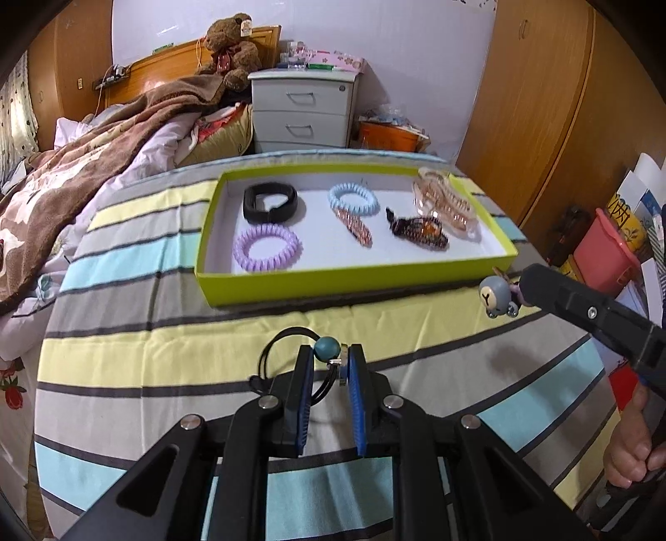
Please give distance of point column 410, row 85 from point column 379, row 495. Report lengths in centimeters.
About 148.5cm.
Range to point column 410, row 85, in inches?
About 37.8in.
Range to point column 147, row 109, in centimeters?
About 61.4cm.
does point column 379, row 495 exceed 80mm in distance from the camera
Yep.
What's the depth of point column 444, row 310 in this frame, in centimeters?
About 19.0cm.
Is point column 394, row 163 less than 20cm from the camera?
Nope.
